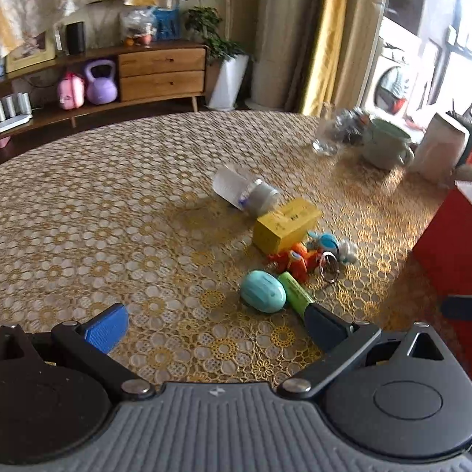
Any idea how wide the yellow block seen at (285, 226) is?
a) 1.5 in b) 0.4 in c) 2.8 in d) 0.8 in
a)
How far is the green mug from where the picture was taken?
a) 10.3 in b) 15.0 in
b)
